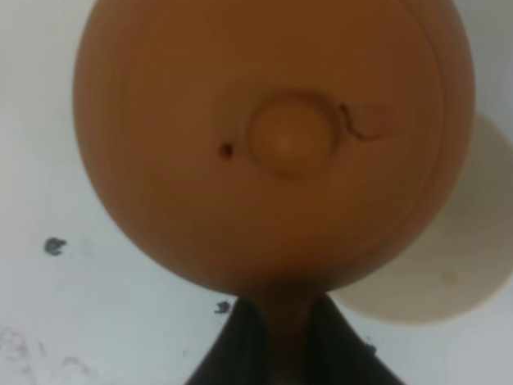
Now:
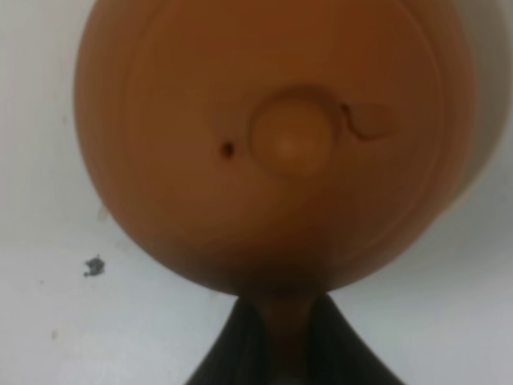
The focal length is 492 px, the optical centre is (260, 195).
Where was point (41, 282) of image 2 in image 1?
[181, 312]
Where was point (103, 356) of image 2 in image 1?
hidden
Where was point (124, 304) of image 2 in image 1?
hidden
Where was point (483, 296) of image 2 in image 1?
[496, 366]
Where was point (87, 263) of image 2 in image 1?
[216, 303]
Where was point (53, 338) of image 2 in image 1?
[183, 355]
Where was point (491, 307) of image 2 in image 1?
[501, 375]
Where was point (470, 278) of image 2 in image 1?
[488, 352]
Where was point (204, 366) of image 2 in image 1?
on the gripper
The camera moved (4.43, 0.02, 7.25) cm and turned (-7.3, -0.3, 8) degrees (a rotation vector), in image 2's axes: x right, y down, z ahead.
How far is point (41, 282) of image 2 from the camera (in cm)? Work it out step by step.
Match in image 1: (181, 312)
Lens distortion: small
Corrected for the turn = (181, 312) rotated by (7.3, 0.3, -8) degrees = (198, 257)
Shift in x = 198 − 41 = 157 px
Pixels from centre = 198 − 260 = -62 px
Depth = (focal length × move right − pixels from centre × move ahead) ÷ shift = (492 × 4.43 − (-62) × 7.25) ÷ 157 = (2179.56 − (-449.5)) ÷ 157 = 2629.06 ÷ 157 = 16.7 cm
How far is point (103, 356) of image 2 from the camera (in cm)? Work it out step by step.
Match in image 1: hidden, so can't triangulate
Estimated depth ≈ 17.1 cm
